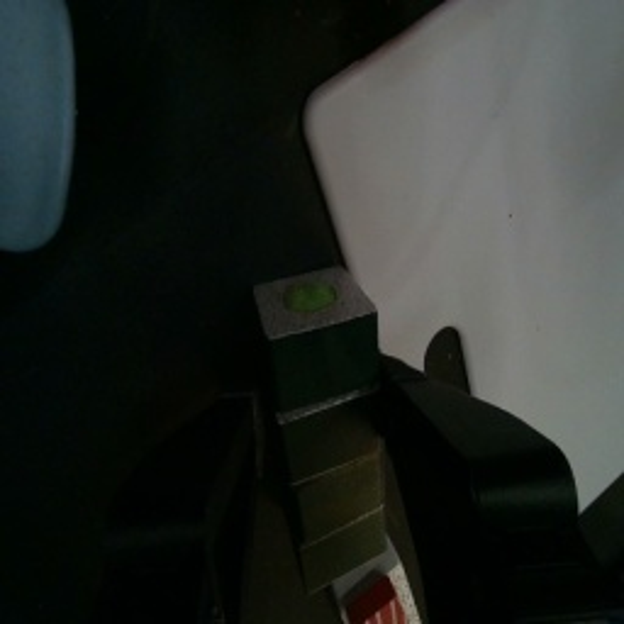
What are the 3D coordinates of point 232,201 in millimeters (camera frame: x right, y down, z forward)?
(-28, -30, 132)

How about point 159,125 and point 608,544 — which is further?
point 608,544

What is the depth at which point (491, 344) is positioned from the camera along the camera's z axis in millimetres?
187

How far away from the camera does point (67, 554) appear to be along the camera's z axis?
15.6cm

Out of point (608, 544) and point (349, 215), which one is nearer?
point (349, 215)

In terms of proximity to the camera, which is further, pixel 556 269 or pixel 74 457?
pixel 556 269

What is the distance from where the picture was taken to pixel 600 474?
0.251m

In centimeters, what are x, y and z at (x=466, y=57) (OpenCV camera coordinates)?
(5.7, -7.1, 14.0)

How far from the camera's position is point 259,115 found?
0.414 ft

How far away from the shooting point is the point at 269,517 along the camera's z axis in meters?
0.180

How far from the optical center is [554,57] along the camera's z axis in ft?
0.491

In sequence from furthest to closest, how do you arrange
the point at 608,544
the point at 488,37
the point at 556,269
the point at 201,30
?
the point at 608,544 → the point at 556,269 → the point at 488,37 → the point at 201,30

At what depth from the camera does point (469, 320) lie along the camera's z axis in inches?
7.01

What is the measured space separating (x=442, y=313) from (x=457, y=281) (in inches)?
0.48

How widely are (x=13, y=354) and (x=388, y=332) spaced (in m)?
0.140

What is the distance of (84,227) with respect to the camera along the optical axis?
12.2 cm

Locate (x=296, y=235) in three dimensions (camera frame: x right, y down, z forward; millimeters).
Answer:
(-6, -22, 142)

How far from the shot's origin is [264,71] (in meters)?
0.123

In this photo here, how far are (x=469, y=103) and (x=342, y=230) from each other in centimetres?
6.1

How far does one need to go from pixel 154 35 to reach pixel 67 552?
15.3 centimetres

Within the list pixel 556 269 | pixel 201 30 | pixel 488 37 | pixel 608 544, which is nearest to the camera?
pixel 201 30

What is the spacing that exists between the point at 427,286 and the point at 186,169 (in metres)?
0.103
